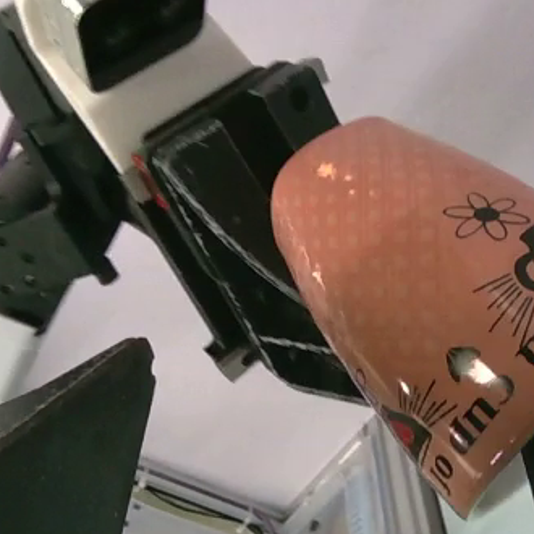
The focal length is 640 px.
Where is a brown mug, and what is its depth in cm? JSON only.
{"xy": [466, 300], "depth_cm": 10.9}
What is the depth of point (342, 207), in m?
0.130
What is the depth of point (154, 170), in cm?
20.0
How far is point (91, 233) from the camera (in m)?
0.285
